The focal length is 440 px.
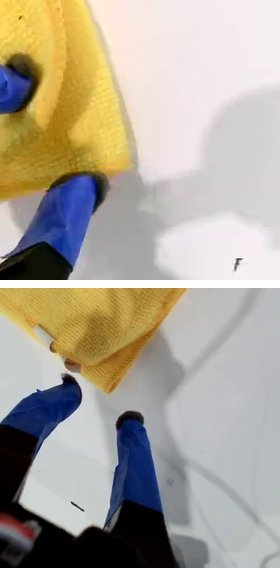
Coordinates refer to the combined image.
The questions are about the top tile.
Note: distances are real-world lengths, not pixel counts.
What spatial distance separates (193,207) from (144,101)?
4.0 cm

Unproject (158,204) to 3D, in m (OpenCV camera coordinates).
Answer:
(0.006, 0.023, 0.157)

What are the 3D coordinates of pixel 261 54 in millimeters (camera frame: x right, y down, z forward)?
(37, -26, 135)

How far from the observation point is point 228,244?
15.4 centimetres

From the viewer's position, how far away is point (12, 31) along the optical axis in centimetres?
14.1

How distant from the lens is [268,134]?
14.2 cm

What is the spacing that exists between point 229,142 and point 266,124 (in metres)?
0.01

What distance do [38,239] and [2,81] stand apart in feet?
0.14

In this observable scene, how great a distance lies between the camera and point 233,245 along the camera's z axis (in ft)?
0.50

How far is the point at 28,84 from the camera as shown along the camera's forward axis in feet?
0.45

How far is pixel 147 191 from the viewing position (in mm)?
157

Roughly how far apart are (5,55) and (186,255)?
9.2 centimetres

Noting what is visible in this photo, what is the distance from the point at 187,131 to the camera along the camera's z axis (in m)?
0.15

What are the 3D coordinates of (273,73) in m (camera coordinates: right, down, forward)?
(0.040, -0.020, 0.136)

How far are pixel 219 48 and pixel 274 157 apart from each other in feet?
0.13

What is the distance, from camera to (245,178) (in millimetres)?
148

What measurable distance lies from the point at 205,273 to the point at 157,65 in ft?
0.24

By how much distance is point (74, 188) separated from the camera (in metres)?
0.12
